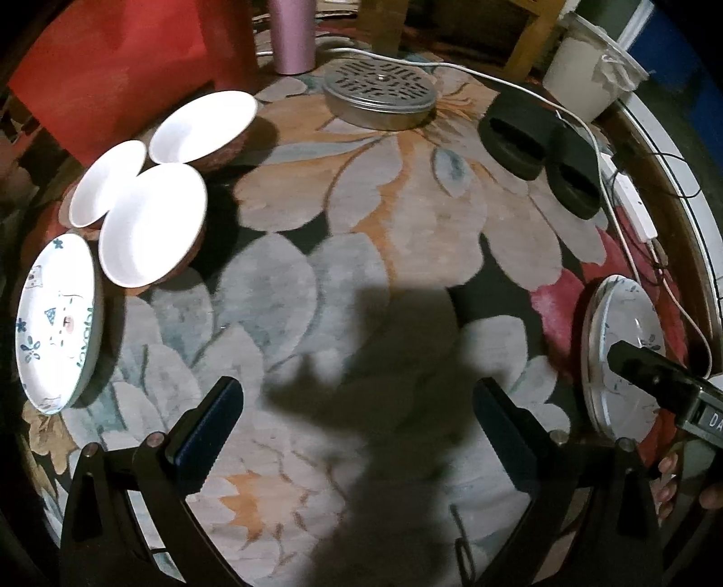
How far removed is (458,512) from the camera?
16.8cm

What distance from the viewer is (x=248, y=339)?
193mm

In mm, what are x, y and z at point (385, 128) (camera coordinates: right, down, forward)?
(27, -190, 262)

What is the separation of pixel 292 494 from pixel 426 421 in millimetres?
114

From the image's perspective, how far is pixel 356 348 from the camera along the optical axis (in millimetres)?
199

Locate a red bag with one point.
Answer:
[114,68]

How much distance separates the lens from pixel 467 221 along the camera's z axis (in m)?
0.24

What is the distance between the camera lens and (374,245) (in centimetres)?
22.4

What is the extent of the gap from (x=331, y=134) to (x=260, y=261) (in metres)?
0.16

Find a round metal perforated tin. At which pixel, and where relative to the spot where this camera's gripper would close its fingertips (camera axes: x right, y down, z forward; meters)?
[379, 93], offset (0.021, -0.259, 0.108)

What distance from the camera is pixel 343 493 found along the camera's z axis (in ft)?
0.55

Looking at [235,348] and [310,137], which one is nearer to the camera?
[235,348]

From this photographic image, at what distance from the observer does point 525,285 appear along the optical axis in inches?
9.08

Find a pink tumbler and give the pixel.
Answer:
[291, 34]

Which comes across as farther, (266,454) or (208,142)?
(208,142)

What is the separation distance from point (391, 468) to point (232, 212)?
24.6 centimetres

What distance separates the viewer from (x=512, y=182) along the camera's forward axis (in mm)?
268

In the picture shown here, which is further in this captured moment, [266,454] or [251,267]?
[251,267]

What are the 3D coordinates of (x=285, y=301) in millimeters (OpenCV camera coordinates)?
(-56, 1, 203)

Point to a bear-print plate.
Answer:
(56, 323)

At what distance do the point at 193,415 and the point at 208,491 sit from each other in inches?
5.82
